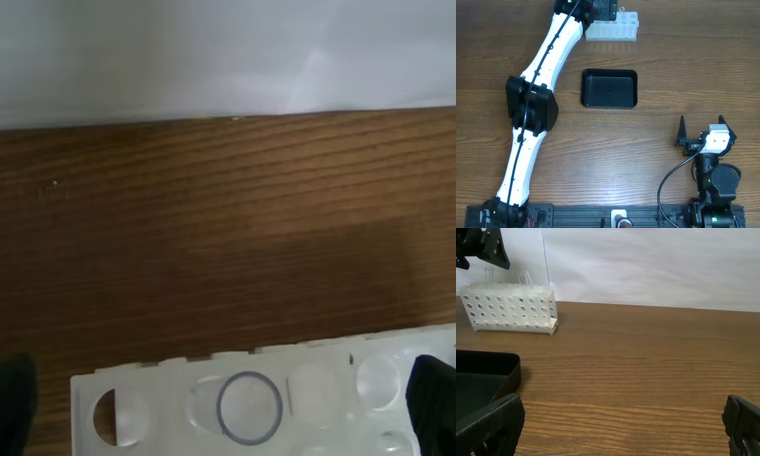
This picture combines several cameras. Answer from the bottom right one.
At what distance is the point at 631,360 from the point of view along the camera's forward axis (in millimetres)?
399

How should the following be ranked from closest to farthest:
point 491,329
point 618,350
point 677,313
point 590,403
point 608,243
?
point 590,403
point 618,350
point 491,329
point 608,243
point 677,313

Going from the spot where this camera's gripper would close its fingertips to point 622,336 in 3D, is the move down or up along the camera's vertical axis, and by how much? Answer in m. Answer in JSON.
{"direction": "up", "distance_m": 0.044}

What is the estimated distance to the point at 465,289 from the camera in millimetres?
443

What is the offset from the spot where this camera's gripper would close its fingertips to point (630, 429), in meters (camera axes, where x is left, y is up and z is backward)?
(-0.022, -0.086, -0.175)

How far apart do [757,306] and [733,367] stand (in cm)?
31.9

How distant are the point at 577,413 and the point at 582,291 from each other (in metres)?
0.404

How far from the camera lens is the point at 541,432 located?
0.889ft

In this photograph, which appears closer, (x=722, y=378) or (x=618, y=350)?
(x=722, y=378)

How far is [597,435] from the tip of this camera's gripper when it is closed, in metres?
0.192

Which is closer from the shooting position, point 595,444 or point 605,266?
point 595,444

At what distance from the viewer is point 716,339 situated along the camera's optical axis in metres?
0.466

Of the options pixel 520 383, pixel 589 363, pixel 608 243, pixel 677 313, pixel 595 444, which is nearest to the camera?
pixel 595 444

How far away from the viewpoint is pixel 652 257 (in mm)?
545

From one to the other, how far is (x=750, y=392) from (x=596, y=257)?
0.472m

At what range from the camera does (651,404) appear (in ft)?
1.015

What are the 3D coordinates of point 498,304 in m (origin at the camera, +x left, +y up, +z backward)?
(0.227, 0.079, -0.450)

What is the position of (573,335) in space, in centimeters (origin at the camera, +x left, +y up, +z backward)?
(7.6, 1.5, -47.3)

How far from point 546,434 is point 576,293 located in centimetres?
43.6

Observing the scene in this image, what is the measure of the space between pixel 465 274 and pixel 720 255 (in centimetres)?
70.5

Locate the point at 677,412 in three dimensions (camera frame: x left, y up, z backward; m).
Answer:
(-0.103, -0.103, -0.297)

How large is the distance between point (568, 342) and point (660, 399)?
0.229 meters

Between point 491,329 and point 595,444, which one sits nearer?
point 595,444

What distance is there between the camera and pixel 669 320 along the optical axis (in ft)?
1.788

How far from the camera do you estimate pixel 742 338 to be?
1.551 feet

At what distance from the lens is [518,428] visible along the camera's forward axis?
0.099 meters

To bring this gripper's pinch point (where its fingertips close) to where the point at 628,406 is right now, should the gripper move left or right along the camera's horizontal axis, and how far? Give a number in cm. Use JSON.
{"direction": "right", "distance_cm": 2.2}
